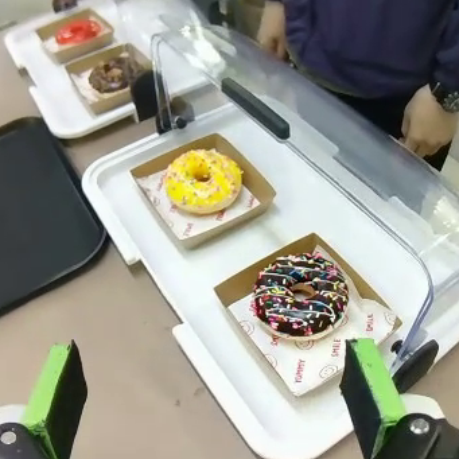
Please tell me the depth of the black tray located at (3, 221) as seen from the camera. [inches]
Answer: 23.4 in
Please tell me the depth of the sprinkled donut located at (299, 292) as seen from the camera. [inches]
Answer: 18.1 in
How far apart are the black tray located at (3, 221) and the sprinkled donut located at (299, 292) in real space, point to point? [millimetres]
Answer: 403 mm
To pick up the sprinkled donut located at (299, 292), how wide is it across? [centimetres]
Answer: 9.1 cm
